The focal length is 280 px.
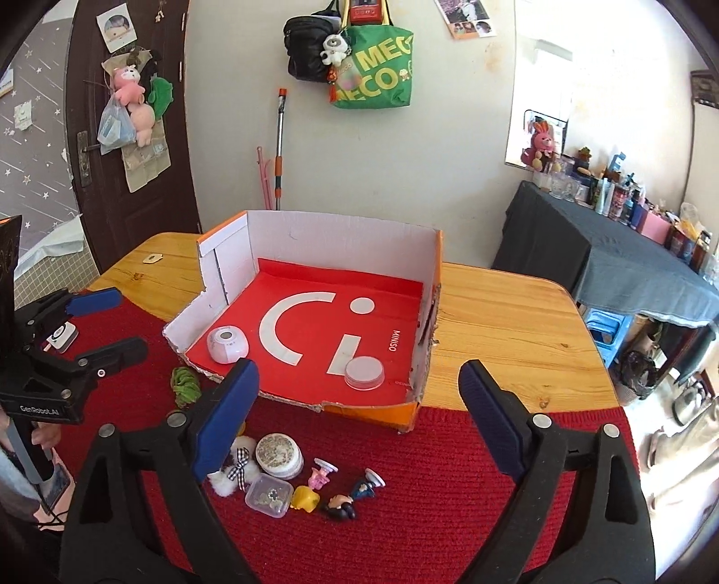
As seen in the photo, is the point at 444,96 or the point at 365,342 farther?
the point at 444,96

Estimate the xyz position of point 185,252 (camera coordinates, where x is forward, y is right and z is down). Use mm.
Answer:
(512, -368, -73)

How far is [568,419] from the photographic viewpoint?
0.213m

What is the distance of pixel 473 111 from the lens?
3.099 ft

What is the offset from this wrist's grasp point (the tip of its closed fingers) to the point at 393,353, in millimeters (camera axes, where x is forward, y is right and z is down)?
(174, 39, 38)

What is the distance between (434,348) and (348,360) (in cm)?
10.6

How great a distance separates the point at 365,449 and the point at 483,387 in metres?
0.170

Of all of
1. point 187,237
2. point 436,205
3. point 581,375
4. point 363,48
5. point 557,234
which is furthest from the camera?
point 436,205

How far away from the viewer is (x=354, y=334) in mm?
331

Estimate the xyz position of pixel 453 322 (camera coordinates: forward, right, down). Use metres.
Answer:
(0.359, 0.131, 0.049)

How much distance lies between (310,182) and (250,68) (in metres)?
0.719

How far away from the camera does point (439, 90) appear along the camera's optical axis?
930 millimetres

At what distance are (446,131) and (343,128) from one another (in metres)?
0.465

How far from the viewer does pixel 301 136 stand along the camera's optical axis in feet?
3.896

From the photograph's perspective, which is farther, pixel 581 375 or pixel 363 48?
pixel 363 48

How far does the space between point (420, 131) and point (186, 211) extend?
1441 mm

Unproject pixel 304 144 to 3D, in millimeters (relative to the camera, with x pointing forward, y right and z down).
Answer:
(1210, -255, -689)

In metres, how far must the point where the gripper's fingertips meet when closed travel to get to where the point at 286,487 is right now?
0.139

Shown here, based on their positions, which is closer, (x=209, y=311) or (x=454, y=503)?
(x=454, y=503)

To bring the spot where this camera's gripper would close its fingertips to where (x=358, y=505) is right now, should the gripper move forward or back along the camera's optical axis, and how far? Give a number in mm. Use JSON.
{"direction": "forward", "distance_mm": 40}

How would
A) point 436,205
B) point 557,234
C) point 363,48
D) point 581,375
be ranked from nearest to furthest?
point 581,375
point 557,234
point 363,48
point 436,205

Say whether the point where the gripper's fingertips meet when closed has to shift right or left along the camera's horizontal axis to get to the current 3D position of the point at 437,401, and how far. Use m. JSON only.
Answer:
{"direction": "right", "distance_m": 0.081}

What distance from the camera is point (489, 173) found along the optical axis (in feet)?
3.566

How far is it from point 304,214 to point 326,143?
3.302 ft

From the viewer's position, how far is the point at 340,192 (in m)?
1.323

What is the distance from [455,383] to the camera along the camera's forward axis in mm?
277

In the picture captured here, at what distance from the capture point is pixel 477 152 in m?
1.048
